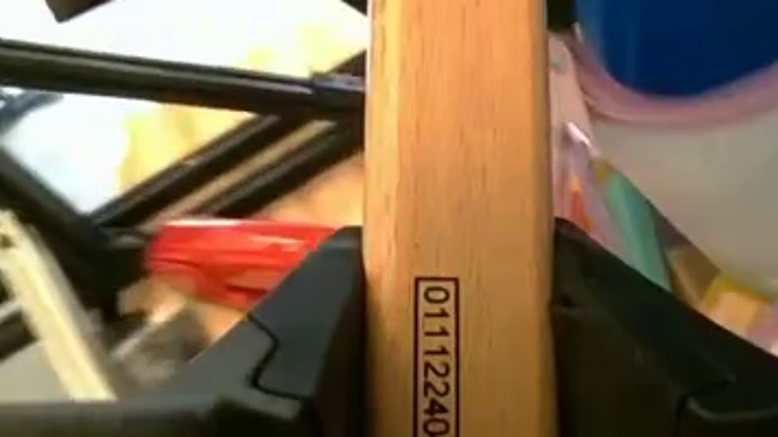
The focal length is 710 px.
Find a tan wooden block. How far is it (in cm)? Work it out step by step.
Pixel: (455, 226)
Edges: (363, 243), (551, 241)
Size in the image = sqrt((551 - 363)**2 + (243 - 241)**2) = 188 px
True size ~ 2.3 cm
Depth = focal length * true size / size in the image = 710 * 2.3 / 188 = 8.7 cm
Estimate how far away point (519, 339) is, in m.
0.084
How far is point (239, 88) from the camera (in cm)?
42.8
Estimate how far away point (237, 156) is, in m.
0.514
